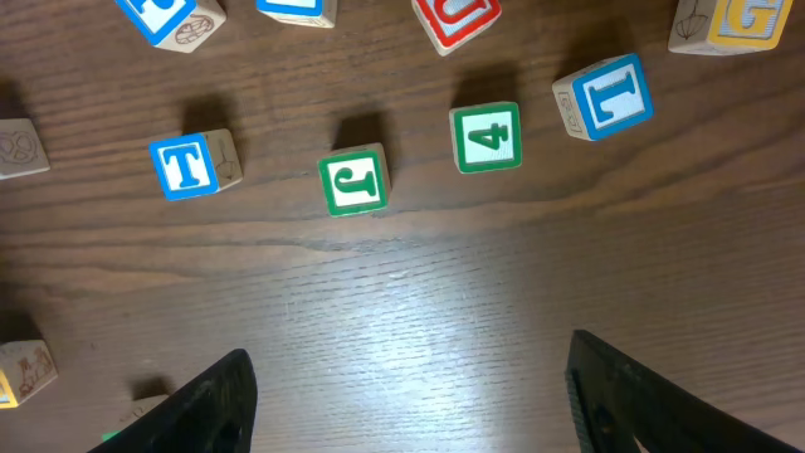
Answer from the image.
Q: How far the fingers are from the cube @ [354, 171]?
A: Around 12.2 cm.
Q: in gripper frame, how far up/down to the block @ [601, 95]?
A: Up by 4.9 cm.
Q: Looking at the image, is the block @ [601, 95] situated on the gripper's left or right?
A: Right.
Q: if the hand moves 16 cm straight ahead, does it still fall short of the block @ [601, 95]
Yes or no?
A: No.
